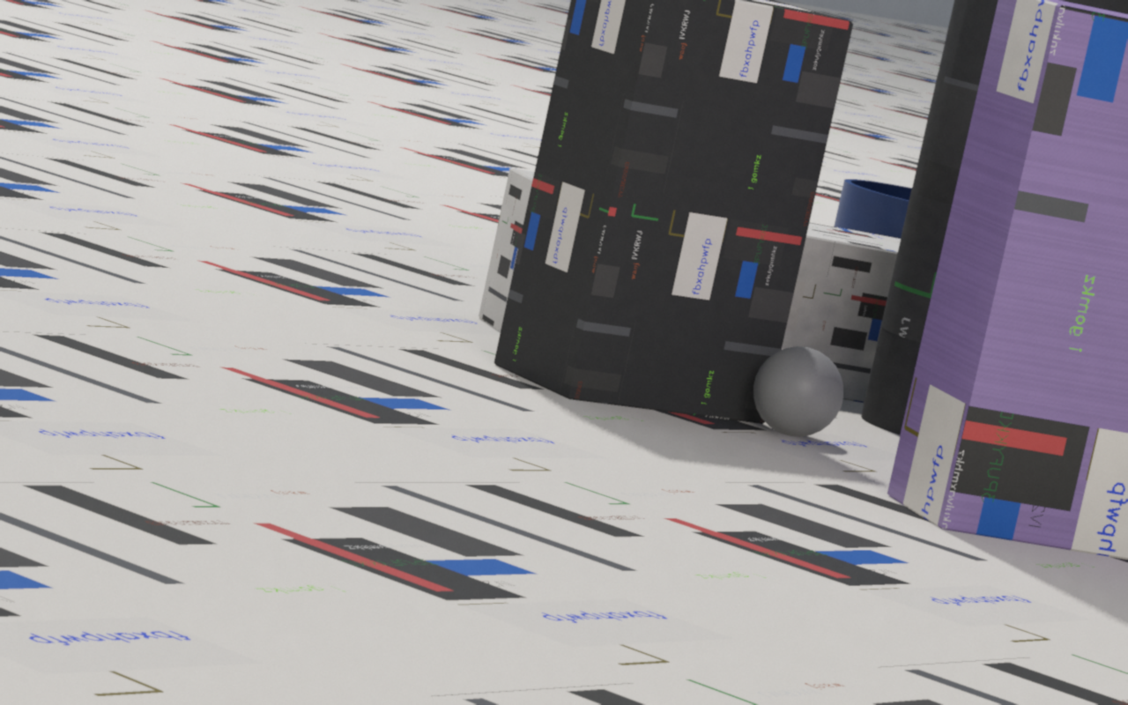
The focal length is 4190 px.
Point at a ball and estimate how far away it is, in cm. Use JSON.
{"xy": [798, 391], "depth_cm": 166.4}
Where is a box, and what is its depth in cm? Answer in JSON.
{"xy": [671, 201], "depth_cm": 165.5}
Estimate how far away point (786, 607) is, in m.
1.30
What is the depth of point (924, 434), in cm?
155.4
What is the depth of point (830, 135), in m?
3.54
